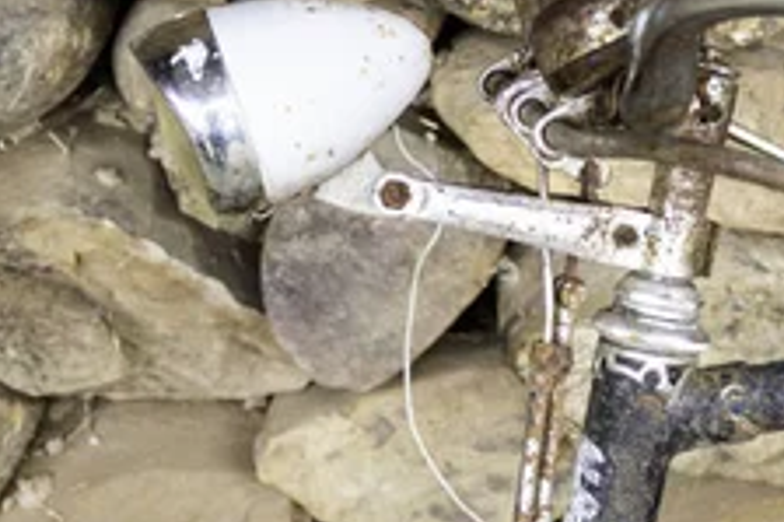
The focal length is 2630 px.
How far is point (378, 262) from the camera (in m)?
1.94
